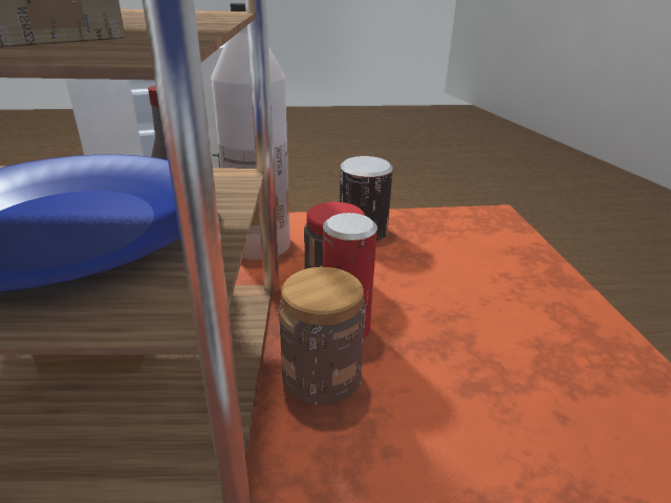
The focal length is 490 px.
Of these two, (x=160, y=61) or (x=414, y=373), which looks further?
(x=414, y=373)

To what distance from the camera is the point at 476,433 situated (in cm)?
42.7

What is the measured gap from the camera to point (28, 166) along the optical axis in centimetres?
46.8

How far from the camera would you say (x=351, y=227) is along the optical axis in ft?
1.532

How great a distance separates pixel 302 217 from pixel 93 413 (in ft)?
1.431

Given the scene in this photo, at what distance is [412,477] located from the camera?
0.389 metres

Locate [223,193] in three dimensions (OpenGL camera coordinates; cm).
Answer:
(-10.8, 5.6, -47.1)

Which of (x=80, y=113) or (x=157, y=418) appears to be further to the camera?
(x=80, y=113)

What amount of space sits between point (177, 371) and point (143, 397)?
0.133 ft

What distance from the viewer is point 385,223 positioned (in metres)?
0.711

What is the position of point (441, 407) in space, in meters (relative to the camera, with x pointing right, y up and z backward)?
(0.098, -0.144, -0.451)

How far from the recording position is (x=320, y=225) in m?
0.552

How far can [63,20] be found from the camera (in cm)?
25.4

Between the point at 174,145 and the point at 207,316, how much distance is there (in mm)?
93

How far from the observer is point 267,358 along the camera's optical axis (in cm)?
50.2

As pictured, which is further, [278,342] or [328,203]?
[328,203]

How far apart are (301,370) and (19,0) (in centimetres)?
32.0

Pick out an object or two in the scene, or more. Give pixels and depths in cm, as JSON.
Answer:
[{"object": "jar", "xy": [322, 334], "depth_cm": 40.2}, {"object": "can", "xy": [368, 189], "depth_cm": 66.7}]
